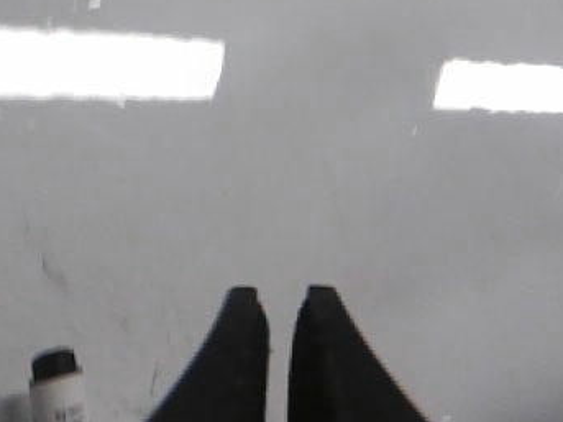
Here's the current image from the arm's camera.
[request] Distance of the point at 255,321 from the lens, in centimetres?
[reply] 10.3 centimetres
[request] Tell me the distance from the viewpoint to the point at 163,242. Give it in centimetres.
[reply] 30.5 centimetres
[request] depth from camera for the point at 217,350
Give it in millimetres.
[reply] 95 millimetres
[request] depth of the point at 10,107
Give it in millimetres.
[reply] 284 millimetres
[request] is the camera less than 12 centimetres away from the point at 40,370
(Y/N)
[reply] N
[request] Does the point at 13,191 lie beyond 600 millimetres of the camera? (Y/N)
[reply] N
